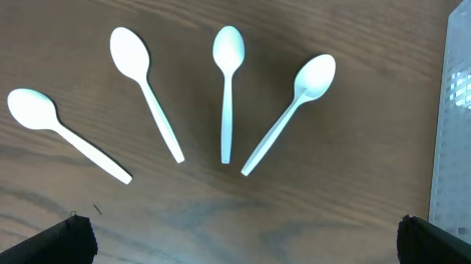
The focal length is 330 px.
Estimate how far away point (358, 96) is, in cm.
38.3
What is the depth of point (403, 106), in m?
0.383
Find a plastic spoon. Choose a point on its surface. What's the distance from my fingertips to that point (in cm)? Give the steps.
Where the fingertips would meet: at (239, 234), depth ≈ 9.5 cm
Plastic spoon: at (129, 52), depth ≈ 36.4 cm
Forward = object depth - fingertip depth = 36.4 - 9.5 = 26.9 cm
Right of the fingertips ≈ -12.5 cm
Down from the fingertips ≈ -10.9 cm
Total distance = sqrt(forward^2 + right^2 + down^2) = sqrt(26.9^2 + (-12.5)^2 + (-10.9)^2) = 31.6 cm
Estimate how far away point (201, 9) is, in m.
0.402
